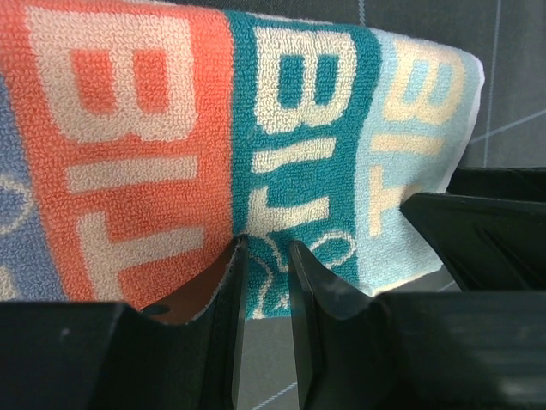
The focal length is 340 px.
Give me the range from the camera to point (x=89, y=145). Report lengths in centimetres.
Estimated at 10.2 cm.
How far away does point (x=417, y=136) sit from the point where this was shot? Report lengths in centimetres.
Depth: 16.3 cm.
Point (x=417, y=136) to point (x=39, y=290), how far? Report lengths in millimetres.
My estimate is 167 mm.
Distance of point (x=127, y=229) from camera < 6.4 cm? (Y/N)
N
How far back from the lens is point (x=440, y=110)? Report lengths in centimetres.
Approximately 16.3 cm.
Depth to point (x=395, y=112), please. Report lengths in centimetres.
15.0 cm or so.
